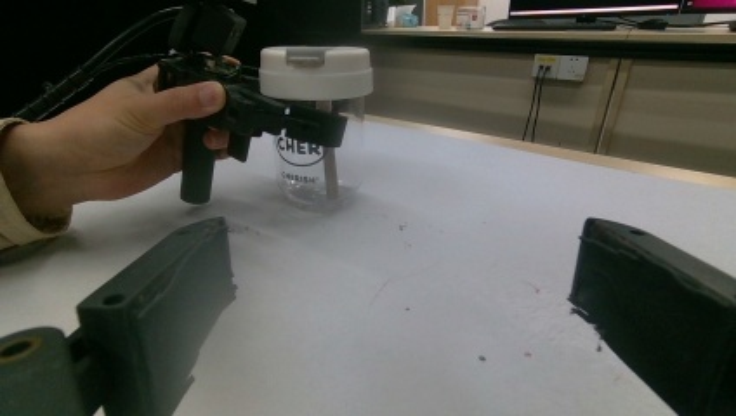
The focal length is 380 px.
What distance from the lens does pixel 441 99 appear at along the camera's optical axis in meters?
1.60

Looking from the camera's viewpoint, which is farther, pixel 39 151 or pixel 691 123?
pixel 691 123

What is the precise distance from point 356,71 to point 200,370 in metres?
0.20

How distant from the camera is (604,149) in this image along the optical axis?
1.35m

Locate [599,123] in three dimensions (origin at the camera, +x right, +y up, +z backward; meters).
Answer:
(0.824, 0.297, -1.331)

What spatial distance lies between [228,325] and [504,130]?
1502mm

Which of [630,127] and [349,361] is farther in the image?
[630,127]

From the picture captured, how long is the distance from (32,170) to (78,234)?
0.07m

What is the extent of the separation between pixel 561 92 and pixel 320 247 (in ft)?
4.53

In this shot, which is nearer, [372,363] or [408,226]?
[372,363]

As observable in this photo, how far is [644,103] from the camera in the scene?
1237 mm

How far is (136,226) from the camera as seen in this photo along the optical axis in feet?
0.96

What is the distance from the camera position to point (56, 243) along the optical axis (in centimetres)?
27.4

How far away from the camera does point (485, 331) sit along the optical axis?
0.19 meters

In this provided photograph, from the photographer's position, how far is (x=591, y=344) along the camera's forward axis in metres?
0.18

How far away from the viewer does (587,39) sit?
122.0 cm

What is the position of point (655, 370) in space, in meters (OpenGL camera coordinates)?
(0.054, -0.031, -0.071)

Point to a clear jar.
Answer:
(308, 169)
